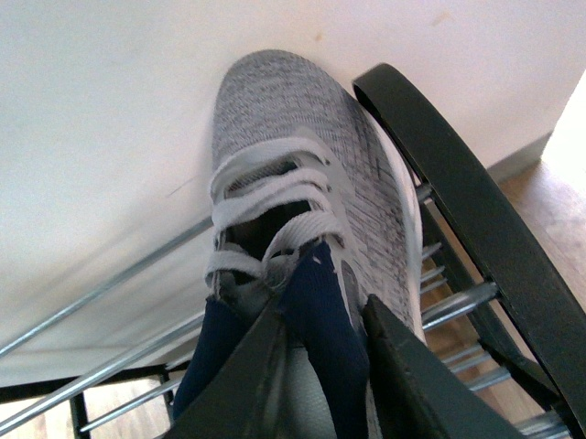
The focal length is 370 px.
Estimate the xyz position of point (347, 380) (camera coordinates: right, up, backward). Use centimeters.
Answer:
(1.1, -3.3, -7.7)

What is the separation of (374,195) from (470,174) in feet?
0.12

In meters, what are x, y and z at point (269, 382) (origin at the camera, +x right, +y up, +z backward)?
(-0.005, -0.031, -0.070)

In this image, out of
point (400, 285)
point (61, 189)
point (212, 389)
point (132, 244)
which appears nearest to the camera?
point (212, 389)

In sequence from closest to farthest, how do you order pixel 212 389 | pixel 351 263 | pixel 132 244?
pixel 212 389 < pixel 351 263 < pixel 132 244

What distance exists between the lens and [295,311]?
0.265ft

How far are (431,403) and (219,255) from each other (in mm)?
68

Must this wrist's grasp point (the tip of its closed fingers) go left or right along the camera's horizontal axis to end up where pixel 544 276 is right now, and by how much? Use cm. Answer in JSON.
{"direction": "right", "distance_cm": 7.3}

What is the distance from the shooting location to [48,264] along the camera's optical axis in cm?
29.1

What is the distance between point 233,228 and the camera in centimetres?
11.7

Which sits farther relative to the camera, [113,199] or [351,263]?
[113,199]

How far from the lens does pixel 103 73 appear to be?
181 mm

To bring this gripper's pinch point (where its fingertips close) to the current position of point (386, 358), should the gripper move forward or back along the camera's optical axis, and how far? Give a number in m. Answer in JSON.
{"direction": "back", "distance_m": 0.024}

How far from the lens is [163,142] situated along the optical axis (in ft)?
0.76

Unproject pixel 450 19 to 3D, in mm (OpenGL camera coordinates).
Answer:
(105, 138, -243)

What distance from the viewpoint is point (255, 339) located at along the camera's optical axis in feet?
0.24

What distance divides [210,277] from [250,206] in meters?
0.03

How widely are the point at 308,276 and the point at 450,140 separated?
90mm

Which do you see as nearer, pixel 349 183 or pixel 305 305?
pixel 305 305

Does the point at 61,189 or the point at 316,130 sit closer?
the point at 316,130

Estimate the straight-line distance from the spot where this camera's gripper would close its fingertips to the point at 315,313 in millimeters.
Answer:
21

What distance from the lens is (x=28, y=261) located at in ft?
0.91

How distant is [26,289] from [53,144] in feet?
0.55

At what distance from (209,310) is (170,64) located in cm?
14.6

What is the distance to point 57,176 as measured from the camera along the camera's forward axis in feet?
0.73

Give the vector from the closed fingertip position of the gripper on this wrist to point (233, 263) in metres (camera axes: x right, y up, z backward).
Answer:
(-0.025, 0.011, -0.005)

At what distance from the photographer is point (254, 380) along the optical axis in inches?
2.60
